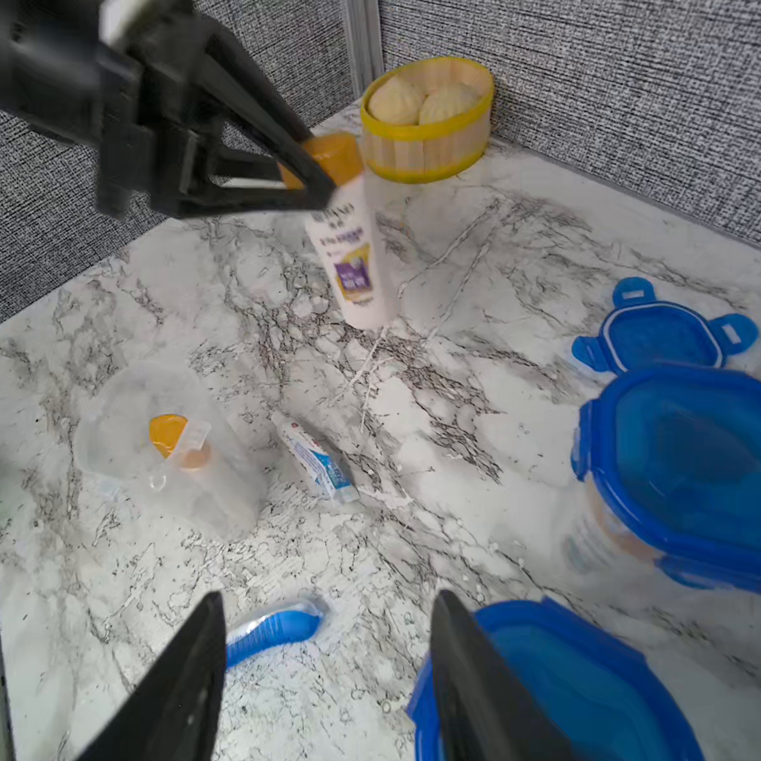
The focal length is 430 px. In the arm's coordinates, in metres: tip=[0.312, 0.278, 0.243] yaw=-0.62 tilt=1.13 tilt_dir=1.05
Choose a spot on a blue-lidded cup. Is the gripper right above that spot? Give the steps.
Blue-lidded cup: at (562, 686)
Going straight down, the gripper lands at: (402, 693)
Error right in the image ≈ 0.065 m
Error up in the image ≈ -0.007 m
Image right, in the arm's axes = (cos(yaw), sin(yaw)) = (cos(-0.62), sin(-0.62)) = (0.814, -0.581)
Image up, in the arm's axes = (-sin(yaw), cos(yaw)) = (0.581, 0.814)
Move = error right × image right + error up × image up = 0.065 × (0.814, -0.581) + (-0.007) × (0.581, 0.814) = (0.049, -0.043) m
Target = tip + move = (0.312, 0.278) + (0.049, -0.043) = (0.361, 0.235) m
Length of the move = √(0.049² + (-0.043)²) = 0.065 m
Lined up (within 0.02 m)? 0.065 ≥ 0.02, so no
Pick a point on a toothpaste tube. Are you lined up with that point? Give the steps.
Toothpaste tube: at (315, 463)
Going straight down, the gripper lands at: (402, 693)
Error right in the image ≈ -0.058 m
Error up in the image ≈ 0.147 m
Image right, in the arm's axes = (cos(yaw), sin(yaw)) = (cos(-0.62), sin(-0.62)) = (0.814, -0.581)
Image up, in the arm's axes = (-sin(yaw), cos(yaw)) = (0.581, 0.814)
Move = error right × image right + error up × image up = -0.058 × (0.814, -0.581) + 0.147 × (0.581, 0.814) = (0.038, 0.153) m
Target = tip + move = (0.312, 0.278) + (0.038, 0.153) = (0.350, 0.431) m
Length of the move = √(0.038² + 0.153²) = 0.158 m
Lined up (within 0.02 m)? 0.158 ≥ 0.02, so no
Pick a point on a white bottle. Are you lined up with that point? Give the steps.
White bottle: at (349, 260)
Going straight down, the gripper lands at: (402, 693)
Error right in the image ≈ -0.001 m
Error up in the image ≈ 0.173 m
Image right, in the arm's axes = (cos(yaw), sin(yaw)) = (cos(-0.62), sin(-0.62)) = (0.814, -0.581)
Image up, in the arm's axes = (-sin(yaw), cos(yaw)) = (0.581, 0.814)
Move = error right × image right + error up × image up = -0.001 × (0.814, -0.581) + 0.173 × (0.581, 0.814) = (0.100, 0.141) m
Target = tip + move = (0.312, 0.278) + (0.100, 0.141) = (0.412, 0.419) m
Length of the move = √(0.100² + 0.141²) = 0.173 m
Lined up (within 0.02 m)? 0.173 ≥ 0.02, so no
